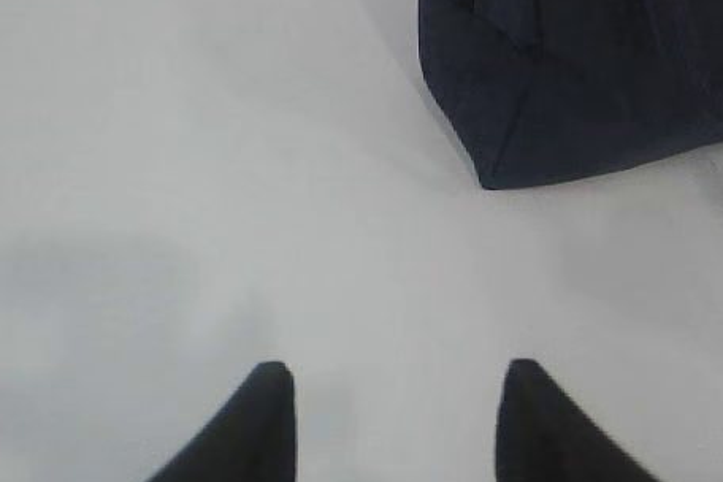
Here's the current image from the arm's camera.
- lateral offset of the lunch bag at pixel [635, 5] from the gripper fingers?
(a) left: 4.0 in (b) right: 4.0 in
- b
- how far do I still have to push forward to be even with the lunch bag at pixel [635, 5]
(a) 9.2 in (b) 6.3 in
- a
